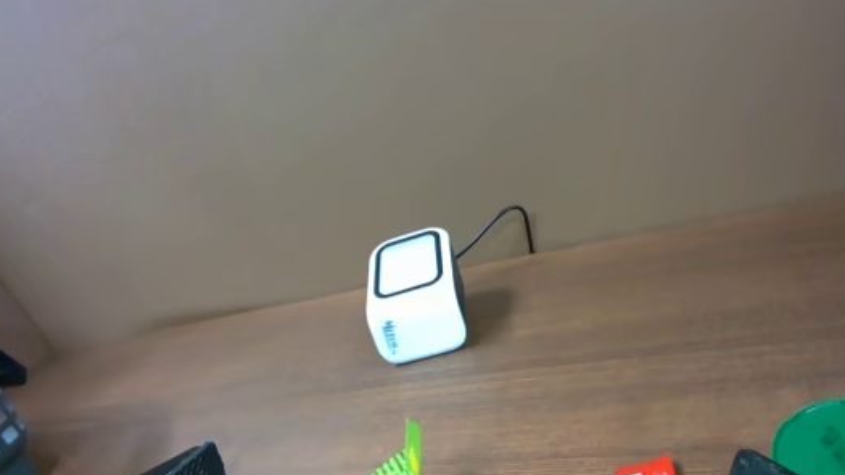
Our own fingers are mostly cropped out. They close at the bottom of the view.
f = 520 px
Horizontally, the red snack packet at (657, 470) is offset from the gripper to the right.
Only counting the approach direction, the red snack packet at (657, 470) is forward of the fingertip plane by 156 millimeters.
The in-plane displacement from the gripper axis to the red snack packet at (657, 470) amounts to 104 millimeters to the right and 151 millimeters down.
